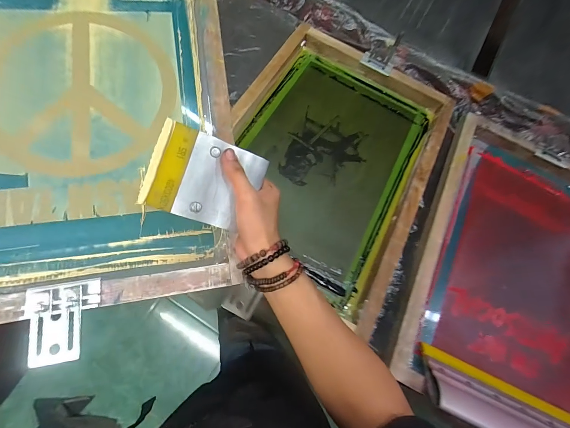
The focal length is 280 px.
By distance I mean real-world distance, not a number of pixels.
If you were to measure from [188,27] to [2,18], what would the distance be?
0.286 m

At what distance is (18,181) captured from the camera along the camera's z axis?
0.400 m

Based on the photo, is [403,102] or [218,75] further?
[403,102]

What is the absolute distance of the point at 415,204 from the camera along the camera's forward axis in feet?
1.998

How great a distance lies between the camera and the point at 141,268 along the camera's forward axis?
395 mm

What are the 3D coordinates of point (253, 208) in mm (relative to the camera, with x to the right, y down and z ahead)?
(-35, -6, 319)

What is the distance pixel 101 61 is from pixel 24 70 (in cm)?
11.0

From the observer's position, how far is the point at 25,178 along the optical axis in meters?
0.401

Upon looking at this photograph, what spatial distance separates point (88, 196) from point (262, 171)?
0.260m

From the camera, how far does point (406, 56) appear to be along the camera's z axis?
0.805m

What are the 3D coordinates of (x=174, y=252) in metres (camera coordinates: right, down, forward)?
(-0.159, 0.055, 0.406)

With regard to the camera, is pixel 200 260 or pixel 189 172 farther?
pixel 200 260

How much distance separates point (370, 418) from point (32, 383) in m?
1.640

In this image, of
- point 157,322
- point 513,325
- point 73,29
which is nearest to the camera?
point 73,29

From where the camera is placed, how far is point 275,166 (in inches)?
25.20

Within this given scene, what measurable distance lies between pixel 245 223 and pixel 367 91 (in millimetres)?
625

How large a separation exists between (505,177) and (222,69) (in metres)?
0.802

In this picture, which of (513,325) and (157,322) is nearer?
(513,325)

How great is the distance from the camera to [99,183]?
411 millimetres

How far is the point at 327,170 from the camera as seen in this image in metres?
0.657

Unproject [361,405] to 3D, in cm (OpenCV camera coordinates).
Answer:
(8.6, 21.4, 31.7)

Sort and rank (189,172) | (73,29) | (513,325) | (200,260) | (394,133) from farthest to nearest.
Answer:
(394,133)
(513,325)
(73,29)
(200,260)
(189,172)

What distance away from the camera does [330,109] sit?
2.373 feet
